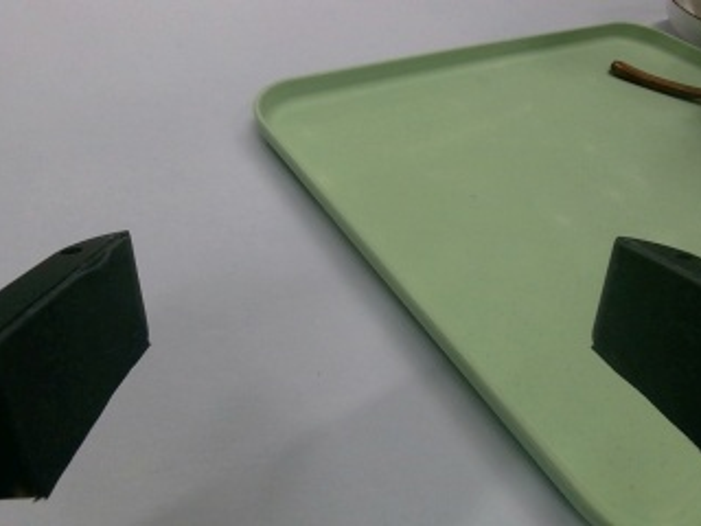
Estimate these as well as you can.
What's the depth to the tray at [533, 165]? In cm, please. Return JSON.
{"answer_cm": 25.9}
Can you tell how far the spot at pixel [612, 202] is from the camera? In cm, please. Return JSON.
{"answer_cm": 24.7}
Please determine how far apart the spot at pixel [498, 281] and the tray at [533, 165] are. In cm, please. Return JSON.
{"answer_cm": 9.4}
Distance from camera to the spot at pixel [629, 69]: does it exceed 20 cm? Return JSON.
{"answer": true}
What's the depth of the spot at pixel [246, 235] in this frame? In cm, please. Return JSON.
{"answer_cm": 19.3}
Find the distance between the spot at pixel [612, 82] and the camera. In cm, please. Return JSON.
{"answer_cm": 35.0}
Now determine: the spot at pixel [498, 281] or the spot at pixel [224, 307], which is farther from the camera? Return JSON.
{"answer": "spot at pixel [498, 281]"}
